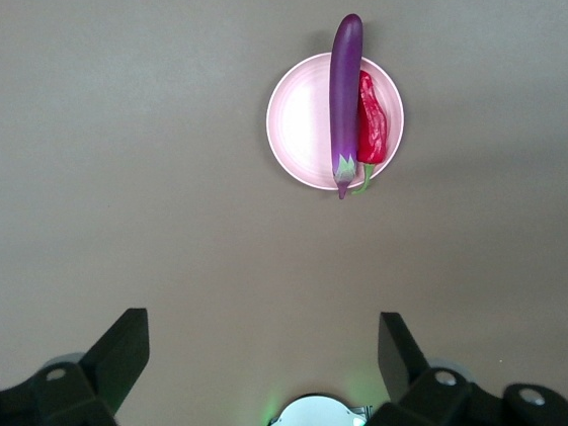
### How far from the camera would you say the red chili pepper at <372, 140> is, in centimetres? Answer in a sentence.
The camera is 55.6 cm from the red chili pepper at <372, 140>.

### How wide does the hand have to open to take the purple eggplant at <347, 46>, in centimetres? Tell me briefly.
Something like 3.8 cm.

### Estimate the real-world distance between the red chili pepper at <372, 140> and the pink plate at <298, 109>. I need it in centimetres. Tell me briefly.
About 11.7 cm.

